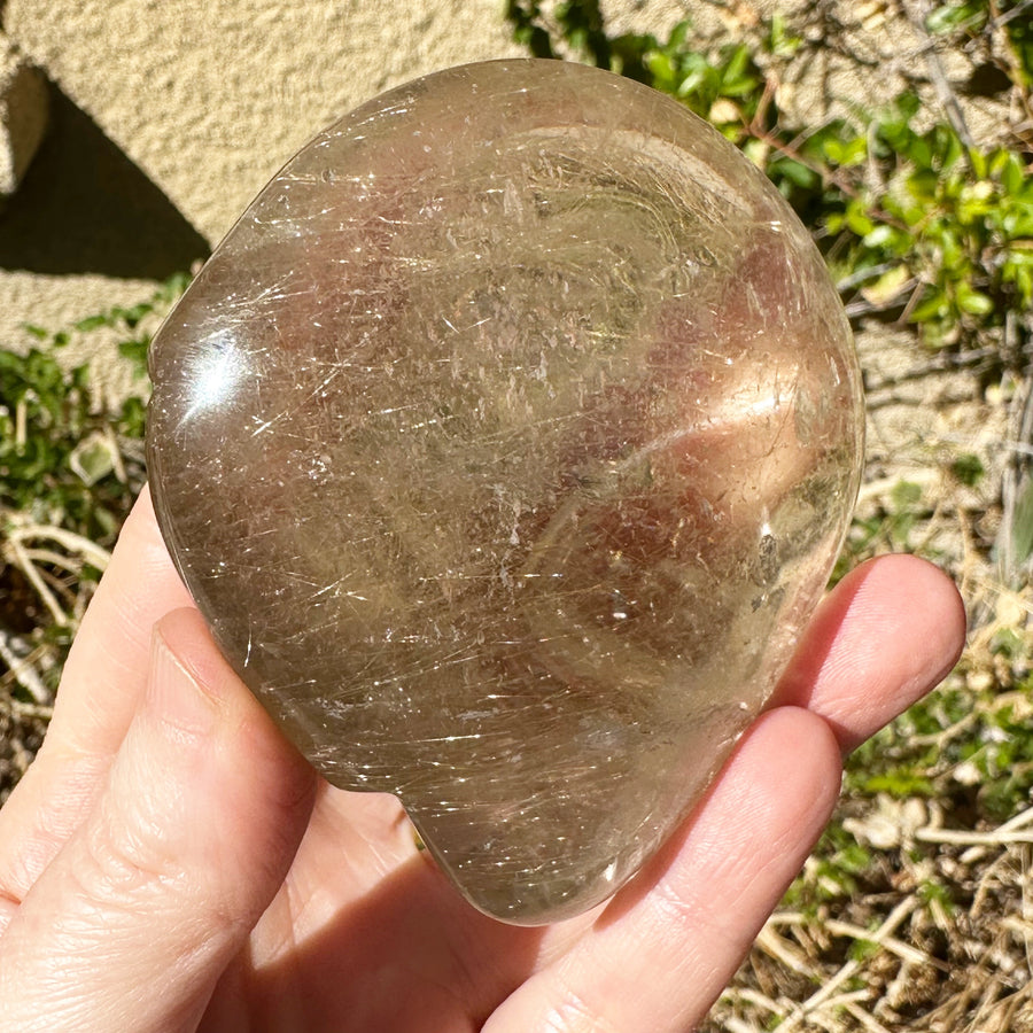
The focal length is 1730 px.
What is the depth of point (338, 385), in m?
0.181
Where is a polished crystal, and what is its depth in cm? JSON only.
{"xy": [513, 460], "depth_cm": 18.2}
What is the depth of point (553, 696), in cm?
18.6
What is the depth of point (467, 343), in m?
0.182
